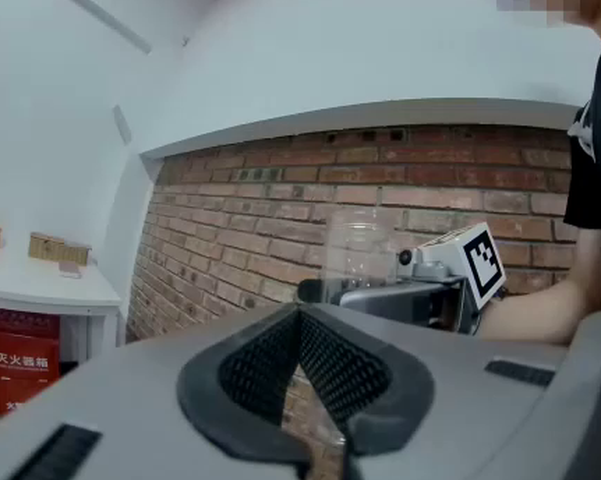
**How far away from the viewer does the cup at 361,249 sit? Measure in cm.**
I'd say 17.7 cm.

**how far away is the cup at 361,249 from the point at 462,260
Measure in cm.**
Roughly 9.1 cm in a straight line.

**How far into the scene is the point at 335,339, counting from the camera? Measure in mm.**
Its depth is about 86 mm.

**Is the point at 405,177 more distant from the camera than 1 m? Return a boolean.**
false

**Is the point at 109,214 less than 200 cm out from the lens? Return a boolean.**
true

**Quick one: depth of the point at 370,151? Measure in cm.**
Approximately 51.7 cm.

